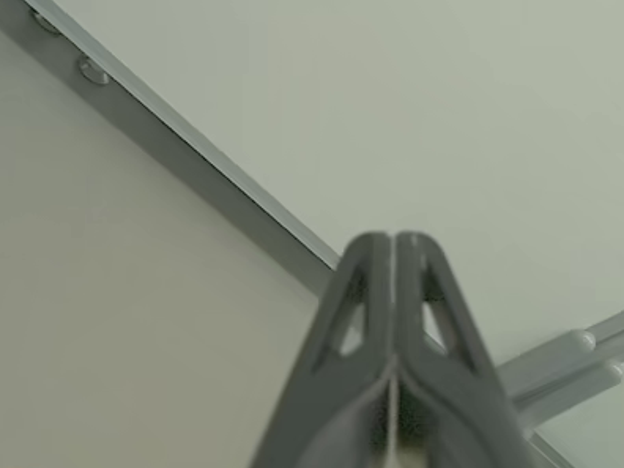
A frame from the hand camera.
Q1. Which has the larger depth value, point 456,76 or point 344,199?
(A) point 344,199 (B) point 456,76
A1. (A) point 344,199

Q2. Which has the larger depth value, point 96,397 or point 585,169?
(A) point 96,397 (B) point 585,169
A2. (B) point 585,169

Q3. What distance separates point 306,136 from the camera?
(A) 0.224 meters (B) 0.121 meters (C) 0.417 meters (D) 0.775 meters
A3. (D) 0.775 meters

Q4. Judging from the image, how far is point 456,76 from point 133,293?
(A) 0.210 meters (B) 0.361 meters
A4. (B) 0.361 meters

Q5. Let me know the depth of point 133,293.
(A) 0.730 meters (B) 1.025 meters
A5. (A) 0.730 meters

Q6. Point 408,41: more than 2 meters from the lens or not?
(A) Yes (B) No
A6. (B) No

Q7. What's the spatial distance between point 96,397 and point 306,136?
(A) 0.156 meters (B) 0.314 meters
A7. (B) 0.314 meters

Q8. Not the pixel distance, the real one: how far is point 344,199 from point 585,169?
(A) 0.133 meters (B) 0.248 meters (C) 0.461 meters (D) 0.857 meters
A8. (B) 0.248 meters

